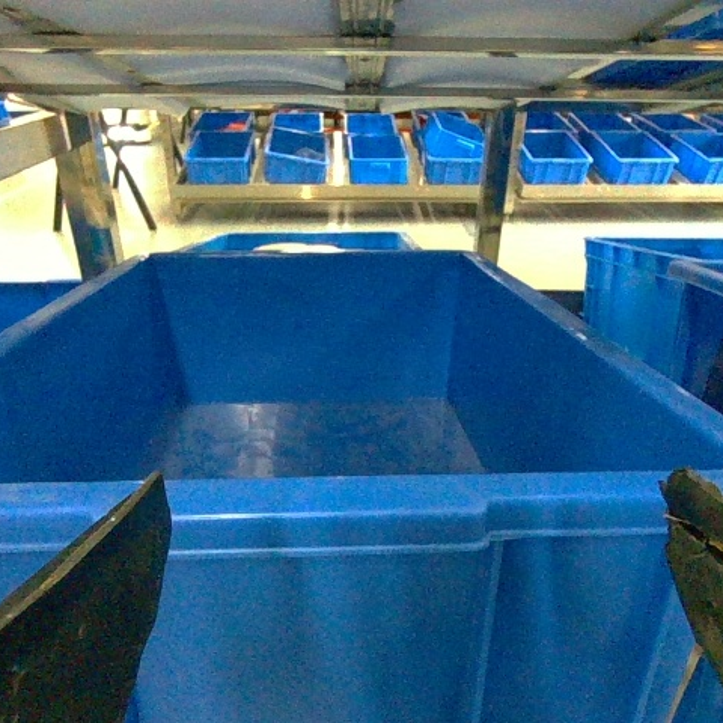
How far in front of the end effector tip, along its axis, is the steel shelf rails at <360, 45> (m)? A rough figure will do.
0.44 meters
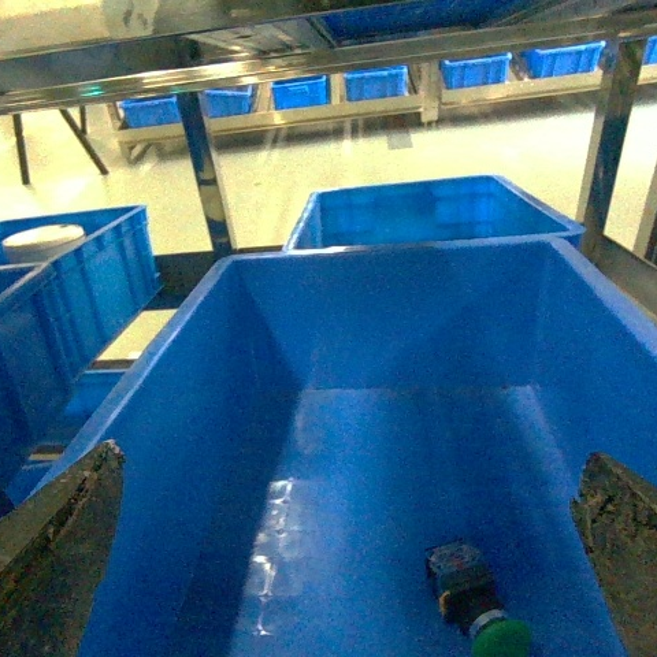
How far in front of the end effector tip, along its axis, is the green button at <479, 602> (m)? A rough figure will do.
0.14 meters
